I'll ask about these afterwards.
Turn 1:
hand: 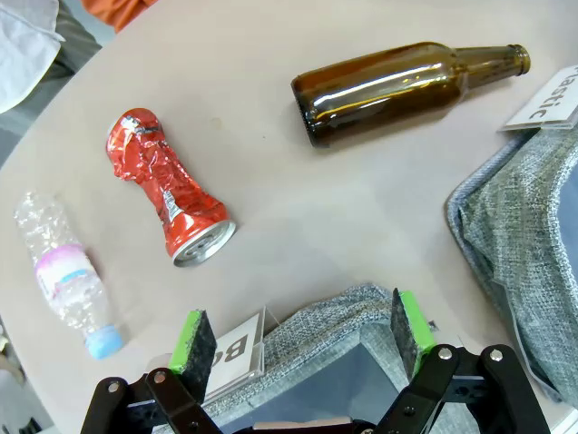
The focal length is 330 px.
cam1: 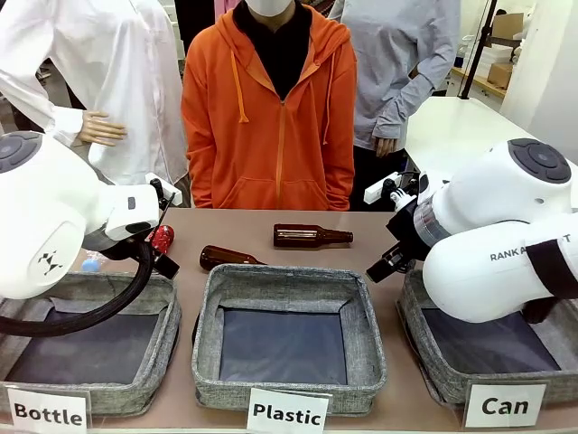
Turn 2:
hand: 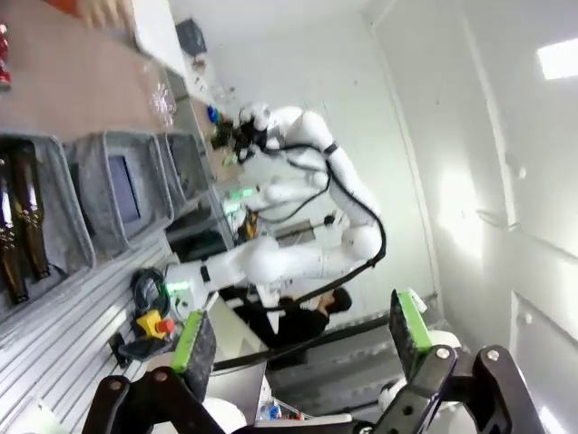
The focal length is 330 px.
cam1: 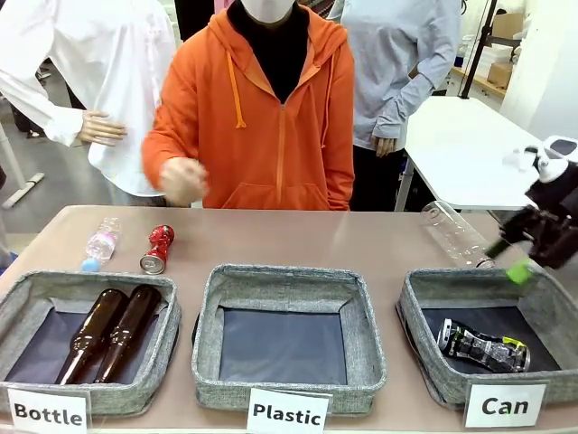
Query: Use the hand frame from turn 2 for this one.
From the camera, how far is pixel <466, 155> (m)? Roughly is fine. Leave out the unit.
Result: 2.38
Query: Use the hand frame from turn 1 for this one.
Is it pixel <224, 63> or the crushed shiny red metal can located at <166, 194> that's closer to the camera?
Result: crushed shiny red metal can located at <166, 194>
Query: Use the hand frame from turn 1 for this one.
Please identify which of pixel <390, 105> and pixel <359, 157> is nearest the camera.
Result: pixel <390, 105>
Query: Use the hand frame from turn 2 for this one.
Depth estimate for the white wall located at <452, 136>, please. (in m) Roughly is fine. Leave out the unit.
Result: 2.51
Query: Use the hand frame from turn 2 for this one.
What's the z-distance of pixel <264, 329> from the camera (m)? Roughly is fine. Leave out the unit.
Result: 2.39
